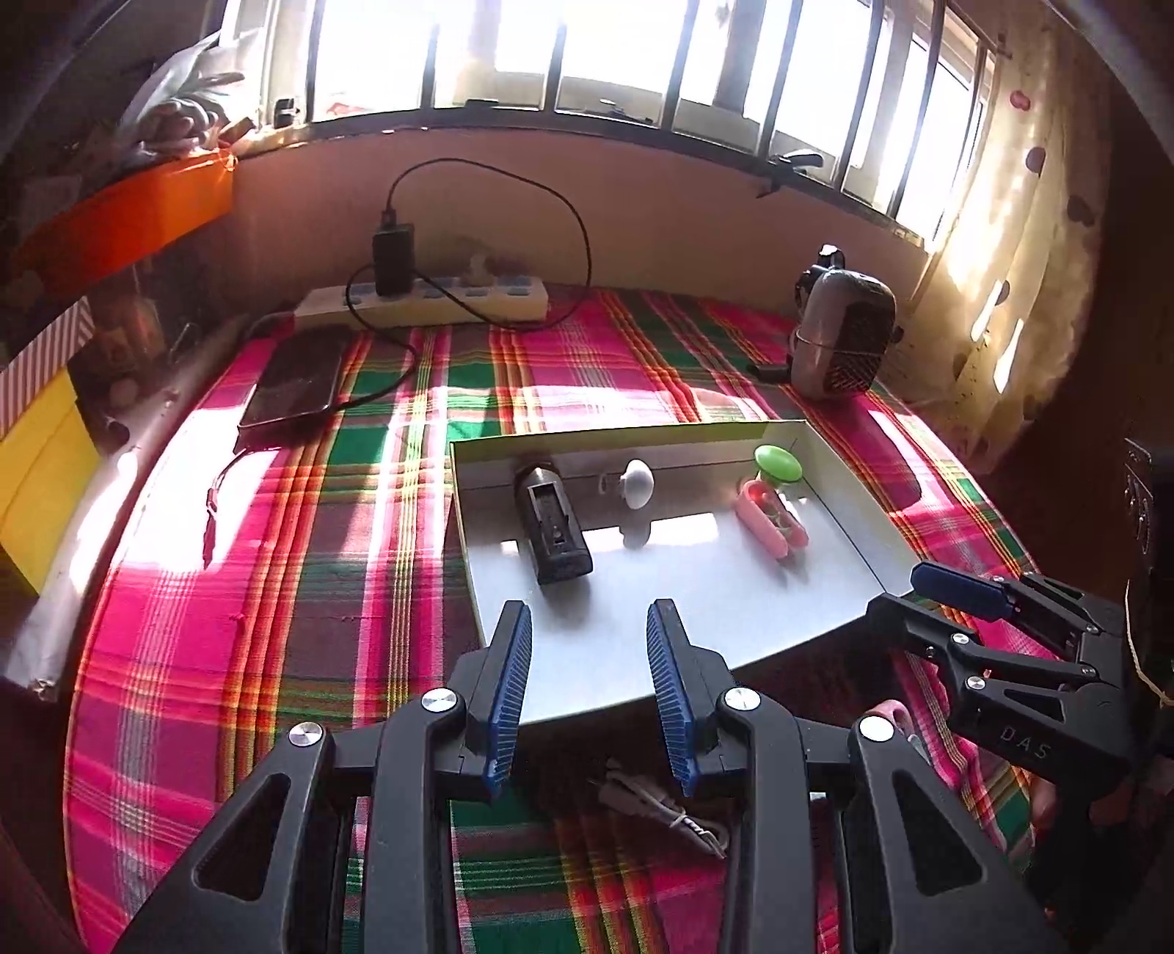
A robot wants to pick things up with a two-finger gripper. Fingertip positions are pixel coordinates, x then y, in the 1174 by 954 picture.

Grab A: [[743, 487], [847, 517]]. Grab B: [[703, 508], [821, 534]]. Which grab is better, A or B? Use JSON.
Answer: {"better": "B", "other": "blocked"}

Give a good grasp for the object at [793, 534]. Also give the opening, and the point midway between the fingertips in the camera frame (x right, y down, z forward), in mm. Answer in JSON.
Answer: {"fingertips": [[720, 505], [803, 518]], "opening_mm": 59, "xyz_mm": [109, 8, 265]}

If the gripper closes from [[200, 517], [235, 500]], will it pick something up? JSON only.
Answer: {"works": true}

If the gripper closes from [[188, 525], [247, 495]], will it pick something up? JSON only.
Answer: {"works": true}

